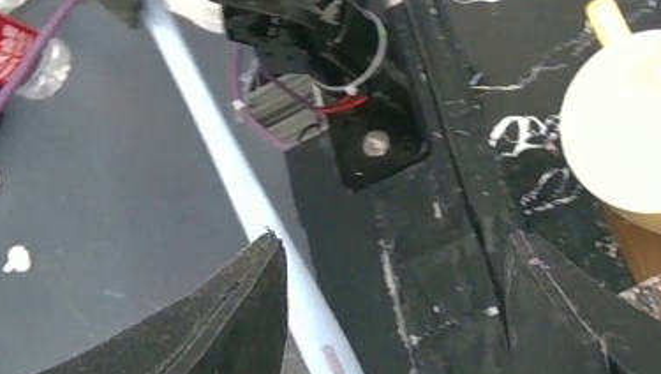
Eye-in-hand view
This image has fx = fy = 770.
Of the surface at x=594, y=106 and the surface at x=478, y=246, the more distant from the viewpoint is the surface at x=478, y=246.
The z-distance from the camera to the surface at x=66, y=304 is 67.7 cm.
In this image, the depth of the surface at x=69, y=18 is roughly 79.0 cm.
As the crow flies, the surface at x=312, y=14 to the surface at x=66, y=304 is 37.1 cm.
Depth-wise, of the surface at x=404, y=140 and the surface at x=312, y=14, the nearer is the surface at x=312, y=14.
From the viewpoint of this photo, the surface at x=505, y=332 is 45.9 cm away.
